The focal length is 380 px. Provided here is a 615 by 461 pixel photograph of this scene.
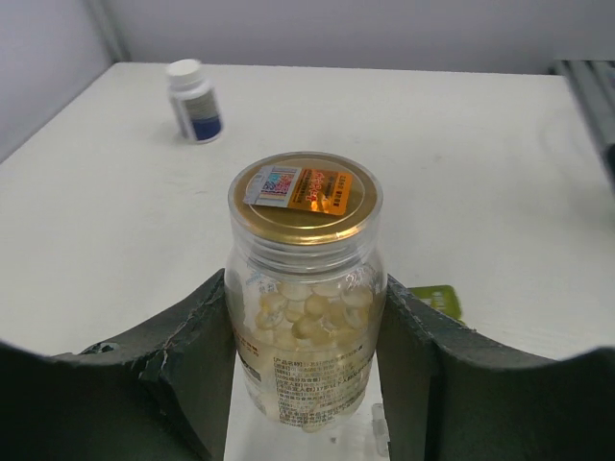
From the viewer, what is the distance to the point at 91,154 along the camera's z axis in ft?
1.552

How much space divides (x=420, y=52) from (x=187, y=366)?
610mm

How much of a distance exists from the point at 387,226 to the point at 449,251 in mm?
60

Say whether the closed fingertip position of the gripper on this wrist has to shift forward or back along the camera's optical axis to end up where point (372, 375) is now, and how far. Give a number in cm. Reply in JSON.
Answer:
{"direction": "forward", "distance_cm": 12.0}

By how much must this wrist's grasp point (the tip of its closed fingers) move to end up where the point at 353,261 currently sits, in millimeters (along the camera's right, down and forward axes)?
(11, -11, -56)

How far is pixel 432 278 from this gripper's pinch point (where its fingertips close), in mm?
199

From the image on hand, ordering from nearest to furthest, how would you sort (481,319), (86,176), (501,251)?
(481,319), (501,251), (86,176)

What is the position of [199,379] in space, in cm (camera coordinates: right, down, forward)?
(-2.7, 3.6, 9.2)

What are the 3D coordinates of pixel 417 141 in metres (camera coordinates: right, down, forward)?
(0.128, -0.108, 0.438)

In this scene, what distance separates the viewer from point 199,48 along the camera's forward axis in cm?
64.0

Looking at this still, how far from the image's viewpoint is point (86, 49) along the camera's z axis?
0.625 metres

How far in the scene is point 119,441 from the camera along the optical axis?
6.1 cm

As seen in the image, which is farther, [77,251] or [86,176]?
[86,176]

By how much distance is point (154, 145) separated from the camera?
1.558 ft

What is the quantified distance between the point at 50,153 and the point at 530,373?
58.0 cm

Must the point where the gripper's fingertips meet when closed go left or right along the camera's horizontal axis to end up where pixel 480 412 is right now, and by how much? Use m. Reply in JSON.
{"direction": "right", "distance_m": 0.025}

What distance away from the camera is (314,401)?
0.116m

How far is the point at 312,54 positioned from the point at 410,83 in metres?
0.179

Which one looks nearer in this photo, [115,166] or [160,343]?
[160,343]

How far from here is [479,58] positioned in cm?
56.2

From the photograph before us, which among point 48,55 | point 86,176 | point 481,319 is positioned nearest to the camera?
point 481,319

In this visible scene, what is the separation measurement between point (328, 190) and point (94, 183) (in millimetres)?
426

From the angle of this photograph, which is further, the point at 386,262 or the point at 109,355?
the point at 386,262

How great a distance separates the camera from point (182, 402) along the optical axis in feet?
0.263

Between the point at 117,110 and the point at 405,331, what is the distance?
0.574 m

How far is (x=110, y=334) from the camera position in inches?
12.01

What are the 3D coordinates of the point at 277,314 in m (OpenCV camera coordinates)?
(-0.008, 0.021, 0.099)
